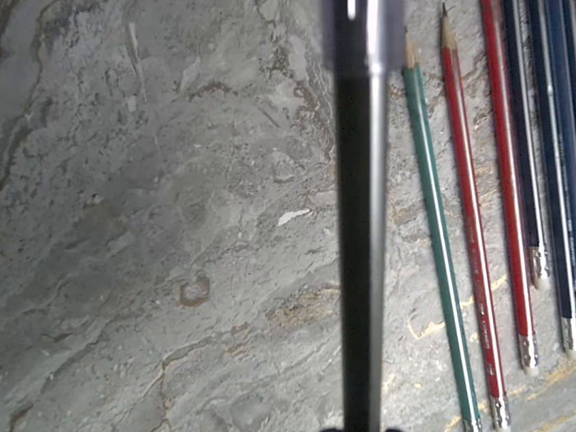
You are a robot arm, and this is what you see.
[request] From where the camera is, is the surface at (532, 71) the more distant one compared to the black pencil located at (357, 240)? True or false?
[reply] True
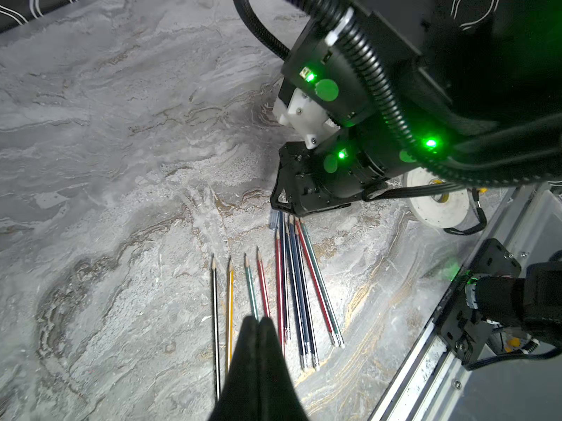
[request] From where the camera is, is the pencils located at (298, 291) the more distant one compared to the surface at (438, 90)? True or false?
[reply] True
